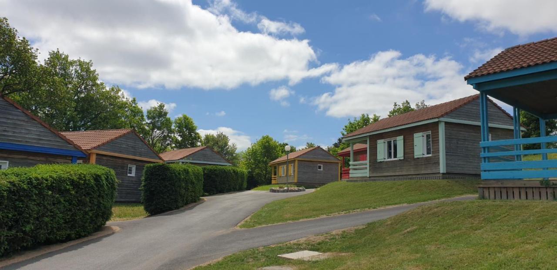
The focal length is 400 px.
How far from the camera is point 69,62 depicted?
52.8 metres

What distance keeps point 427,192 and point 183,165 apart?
1275 cm

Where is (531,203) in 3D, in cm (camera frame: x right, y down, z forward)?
(587, 160, 931)

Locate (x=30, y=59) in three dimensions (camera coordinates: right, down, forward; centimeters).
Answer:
(-2132, -650, 3450)

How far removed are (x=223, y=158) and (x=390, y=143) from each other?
83.1 feet

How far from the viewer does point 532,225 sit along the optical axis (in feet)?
25.3

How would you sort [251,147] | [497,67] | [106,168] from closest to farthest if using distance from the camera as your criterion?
[497,67], [106,168], [251,147]

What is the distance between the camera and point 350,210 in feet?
52.4

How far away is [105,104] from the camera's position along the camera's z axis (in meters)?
54.0

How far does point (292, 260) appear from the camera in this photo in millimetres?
8555

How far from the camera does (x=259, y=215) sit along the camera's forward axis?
57.7 feet

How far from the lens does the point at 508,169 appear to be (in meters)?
11.6

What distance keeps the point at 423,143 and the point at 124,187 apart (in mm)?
18981

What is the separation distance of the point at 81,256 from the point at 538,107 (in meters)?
15.8

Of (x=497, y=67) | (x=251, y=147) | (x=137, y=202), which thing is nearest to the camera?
(x=497, y=67)

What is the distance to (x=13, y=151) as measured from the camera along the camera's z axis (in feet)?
57.4

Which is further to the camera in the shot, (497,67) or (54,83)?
(54,83)

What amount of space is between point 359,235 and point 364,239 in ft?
2.06

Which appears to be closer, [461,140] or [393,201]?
[393,201]

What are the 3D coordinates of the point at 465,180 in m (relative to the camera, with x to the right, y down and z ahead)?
(9.53, 2.33, 20.39)

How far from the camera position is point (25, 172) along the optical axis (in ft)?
34.6

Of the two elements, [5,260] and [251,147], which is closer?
[5,260]

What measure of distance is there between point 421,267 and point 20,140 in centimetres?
1739
